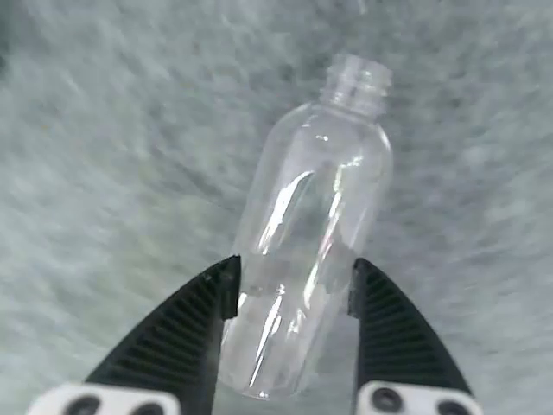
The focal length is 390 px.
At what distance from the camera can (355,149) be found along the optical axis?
0.12m

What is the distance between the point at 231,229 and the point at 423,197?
0.235 feet

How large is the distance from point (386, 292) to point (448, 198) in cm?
5.2

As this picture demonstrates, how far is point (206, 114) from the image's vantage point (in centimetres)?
13.3

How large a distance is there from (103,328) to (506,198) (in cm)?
16.4

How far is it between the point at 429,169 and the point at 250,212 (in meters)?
0.07

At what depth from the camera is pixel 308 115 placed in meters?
0.13

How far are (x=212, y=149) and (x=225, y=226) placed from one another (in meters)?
0.03

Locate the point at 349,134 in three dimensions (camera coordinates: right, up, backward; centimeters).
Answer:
(2.1, 2.4, -12.4)

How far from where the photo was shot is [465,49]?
0.12 m

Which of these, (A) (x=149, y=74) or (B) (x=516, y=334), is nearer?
(A) (x=149, y=74)

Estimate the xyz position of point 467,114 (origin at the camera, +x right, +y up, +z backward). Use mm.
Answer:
(62, 32, -132)

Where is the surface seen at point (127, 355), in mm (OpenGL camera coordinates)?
(-34, -32, -85)

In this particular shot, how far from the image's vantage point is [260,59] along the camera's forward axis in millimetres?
127

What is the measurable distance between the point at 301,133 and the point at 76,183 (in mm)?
84

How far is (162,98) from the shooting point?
132 mm

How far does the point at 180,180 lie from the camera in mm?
140

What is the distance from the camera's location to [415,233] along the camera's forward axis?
0.478ft

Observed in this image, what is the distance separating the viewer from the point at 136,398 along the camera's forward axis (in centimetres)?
7.4

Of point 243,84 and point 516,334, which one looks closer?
point 243,84

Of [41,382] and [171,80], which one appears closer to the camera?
[171,80]
